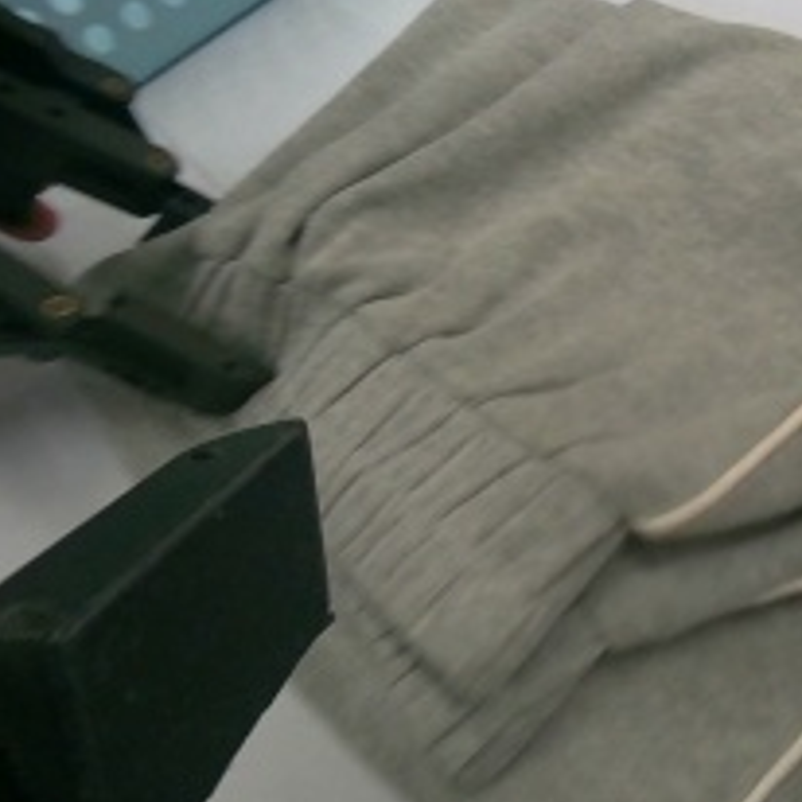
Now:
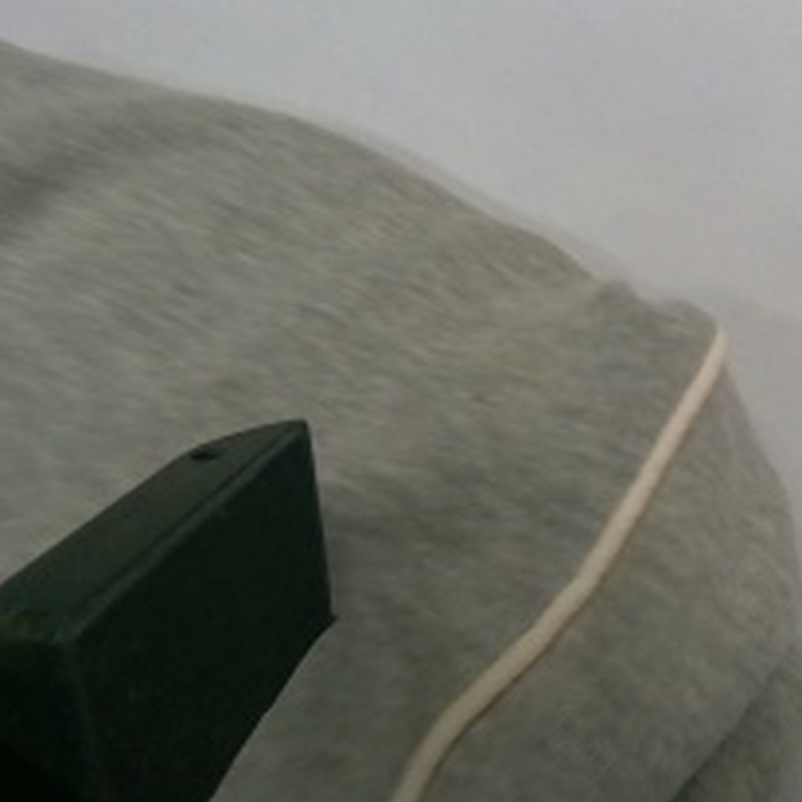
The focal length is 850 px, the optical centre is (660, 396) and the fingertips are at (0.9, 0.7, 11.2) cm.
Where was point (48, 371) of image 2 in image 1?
[649, 174]
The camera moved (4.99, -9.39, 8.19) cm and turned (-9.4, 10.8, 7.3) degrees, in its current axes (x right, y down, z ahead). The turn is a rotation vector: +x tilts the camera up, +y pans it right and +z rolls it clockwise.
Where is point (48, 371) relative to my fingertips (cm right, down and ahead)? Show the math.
In image 1: (649, 174)
Lens distortion: small
Corrected for the turn = (649, 174) rotated by (9.4, -10.8, -7.3) degrees = (441, 24)
Disparity in x = 441 - 48 = 393 px
Pixels from centre = 441 - 660 = -219 px
Depth = (focal length * move right - pixels from centre * move ahead) / disparity = (850 * 4.99 - (-219) * 8.19) / 393 = (4241.5 - (-1793.61)) / 393 = 6035.11 / 393 = 15.4 cm
Right of the camera = (x - centre x) * depth / focal length = (48 - 660) * 15.4 / 850 = -11.1 cm
Down from the camera = (y - centre y) * depth / focal length = (371 - 396) * 15.4 / 850 = -0.5 cm
Offset = (right, down, depth) - fingertips = (-11.1, -0.5, 15.4) - (0.9, 0.7, 11.2) = (-12.0, -1.2, 4.2) cm
Is that point where the fingertips would close? no
